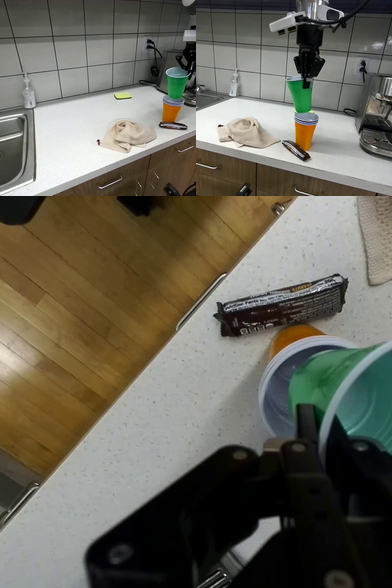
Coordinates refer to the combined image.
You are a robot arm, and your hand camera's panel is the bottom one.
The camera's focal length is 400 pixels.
Q: At what distance from the camera does the brown wrapped bar at (282, 307) appear?
A: About 37.3 cm
Q: Quick one: is the brown wrapped bar at (282, 307) under 8 cm wide? True or false?
A: True
Q: Work out how long the brown wrapped bar at (282, 307) is.
A: About 12.2 cm
